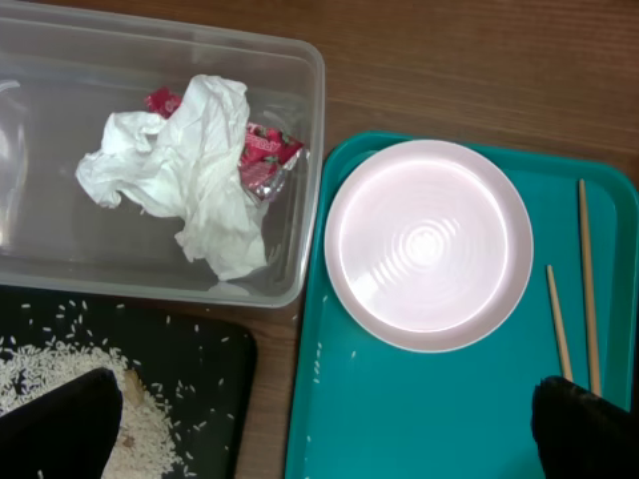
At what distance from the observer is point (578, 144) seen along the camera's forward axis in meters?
0.415

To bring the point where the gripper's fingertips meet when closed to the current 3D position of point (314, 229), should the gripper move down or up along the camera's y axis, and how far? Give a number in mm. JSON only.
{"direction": "up", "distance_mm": 43}

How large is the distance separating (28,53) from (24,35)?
1.50 inches

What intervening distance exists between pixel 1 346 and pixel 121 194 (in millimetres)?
163

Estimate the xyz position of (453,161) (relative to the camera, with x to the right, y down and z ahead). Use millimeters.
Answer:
(121, -70, 388)

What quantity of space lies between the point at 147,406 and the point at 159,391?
1.6 cm

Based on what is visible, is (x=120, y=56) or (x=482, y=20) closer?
(x=120, y=56)

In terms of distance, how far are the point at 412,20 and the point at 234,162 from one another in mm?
228

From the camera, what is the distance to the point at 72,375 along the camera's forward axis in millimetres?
372

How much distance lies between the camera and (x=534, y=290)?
39.9 centimetres

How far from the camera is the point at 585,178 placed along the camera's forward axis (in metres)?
0.409

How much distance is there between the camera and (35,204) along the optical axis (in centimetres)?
38.3

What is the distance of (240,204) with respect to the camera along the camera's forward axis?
34.7cm

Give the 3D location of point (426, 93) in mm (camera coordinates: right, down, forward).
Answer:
(102, -139, 410)

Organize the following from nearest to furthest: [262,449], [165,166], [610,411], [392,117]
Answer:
[610,411]
[165,166]
[262,449]
[392,117]

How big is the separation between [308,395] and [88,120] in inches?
12.39

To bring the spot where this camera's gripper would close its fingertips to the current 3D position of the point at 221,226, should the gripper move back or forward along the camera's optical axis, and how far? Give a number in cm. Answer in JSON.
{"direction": "forward", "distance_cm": 25.3}

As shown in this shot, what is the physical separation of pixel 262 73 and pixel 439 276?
9.16 inches

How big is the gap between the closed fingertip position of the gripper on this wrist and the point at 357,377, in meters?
0.305

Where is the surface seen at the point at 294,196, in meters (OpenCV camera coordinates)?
(-0.022, -0.039, 0.387)

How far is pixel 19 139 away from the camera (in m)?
0.386

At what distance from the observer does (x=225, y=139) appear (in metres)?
0.339

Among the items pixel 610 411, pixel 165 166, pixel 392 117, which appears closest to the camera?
pixel 610 411

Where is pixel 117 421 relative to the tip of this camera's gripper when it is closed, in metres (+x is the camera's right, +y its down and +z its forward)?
(-0.046, 0.007, 0.002)

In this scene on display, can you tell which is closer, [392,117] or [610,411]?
[610,411]

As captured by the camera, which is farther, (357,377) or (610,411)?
(357,377)

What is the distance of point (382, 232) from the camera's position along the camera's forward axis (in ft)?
1.287
